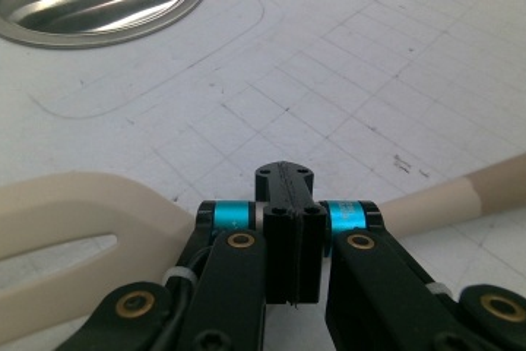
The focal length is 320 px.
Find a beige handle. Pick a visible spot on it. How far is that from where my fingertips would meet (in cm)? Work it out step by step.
Where the fingertips would meet: at (277, 196), depth ≈ 11.4 cm
Beige handle: at (517, 183), depth ≈ 11.9 cm
Forward = object depth − fingertip depth = 11.9 − 11.4 = 0.5 cm
Right of the fingertips ≈ 9.2 cm
Down from the fingertips ≈ -0.4 cm
Total distance = √(forward² + right² + down²) = √(0.5² + 9.2² + (-0.4)²) = 9.2 cm
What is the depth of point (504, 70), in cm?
17.2
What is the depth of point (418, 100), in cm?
15.8
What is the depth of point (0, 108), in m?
0.150
